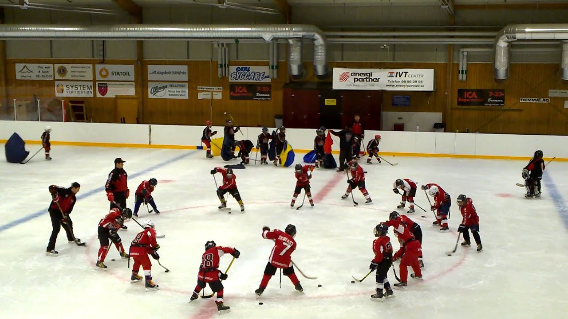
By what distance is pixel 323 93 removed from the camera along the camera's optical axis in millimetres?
22672

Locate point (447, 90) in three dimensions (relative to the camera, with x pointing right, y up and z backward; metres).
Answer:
(5.74, 2.44, -22.73)

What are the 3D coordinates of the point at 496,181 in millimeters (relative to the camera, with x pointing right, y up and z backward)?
(5202, -538, -15836)

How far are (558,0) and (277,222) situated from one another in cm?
1446

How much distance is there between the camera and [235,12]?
2375cm

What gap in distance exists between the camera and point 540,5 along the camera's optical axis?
2152 centimetres

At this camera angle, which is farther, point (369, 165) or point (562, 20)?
point (562, 20)

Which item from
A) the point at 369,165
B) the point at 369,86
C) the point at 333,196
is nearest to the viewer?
the point at 333,196

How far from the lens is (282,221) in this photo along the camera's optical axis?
11.7 m

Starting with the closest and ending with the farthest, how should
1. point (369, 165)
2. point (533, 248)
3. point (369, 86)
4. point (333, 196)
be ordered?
point (533, 248), point (333, 196), point (369, 165), point (369, 86)

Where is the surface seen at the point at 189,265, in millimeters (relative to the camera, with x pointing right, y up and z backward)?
(-1332, -1488, -9086)

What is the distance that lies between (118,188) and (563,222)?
7.94 m

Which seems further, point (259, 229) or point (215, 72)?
point (215, 72)

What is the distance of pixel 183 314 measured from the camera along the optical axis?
23.9ft

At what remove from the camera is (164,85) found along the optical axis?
81.7ft

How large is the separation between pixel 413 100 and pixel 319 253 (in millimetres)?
14372

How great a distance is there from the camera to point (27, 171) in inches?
666

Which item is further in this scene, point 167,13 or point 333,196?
point 167,13

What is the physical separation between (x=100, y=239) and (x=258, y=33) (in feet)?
43.1

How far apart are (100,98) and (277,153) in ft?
34.9

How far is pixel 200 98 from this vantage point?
81.1 ft

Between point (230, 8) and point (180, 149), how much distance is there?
595cm

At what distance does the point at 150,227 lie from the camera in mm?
7879
